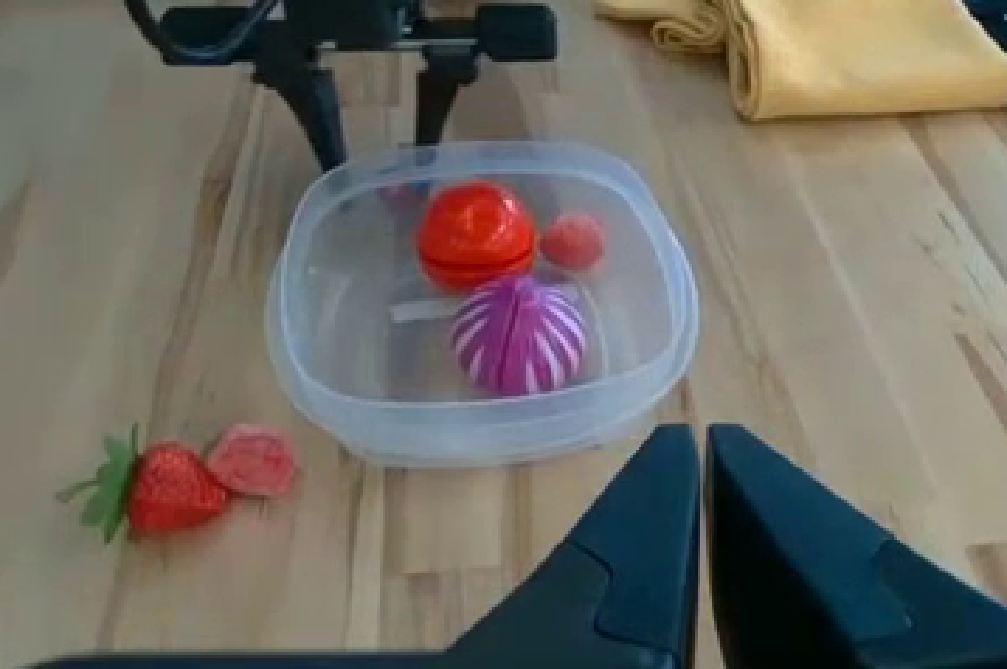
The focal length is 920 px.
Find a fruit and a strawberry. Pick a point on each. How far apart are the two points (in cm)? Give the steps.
Fruit: pixel (251, 462), depth ≈ 35.2 cm
Strawberry: pixel (150, 484), depth ≈ 33.1 cm
Offset in the image plane ≈ 2.9 cm
Depth offset = 35.2 − 33.1 = 2.1 cm
Total distance = √(offset in the image plane² + depth offset²) = √(2.9² + 2.1²) = 3.6 cm
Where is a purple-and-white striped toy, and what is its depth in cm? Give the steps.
Pixel: (521, 327)
Opposite edges: (475, 382), (560, 296)
Span in pixels = √((560 − 475)² + (382 − 296)²) = 121 px
Actual span ≈ 5.2 cm
Depth = focal length × actual span ÷ span in pixels = 920 × 5.2 ÷ 121 = 39.5 cm
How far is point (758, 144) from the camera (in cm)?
55.7
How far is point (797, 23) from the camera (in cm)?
59.4
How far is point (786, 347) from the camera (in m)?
0.431
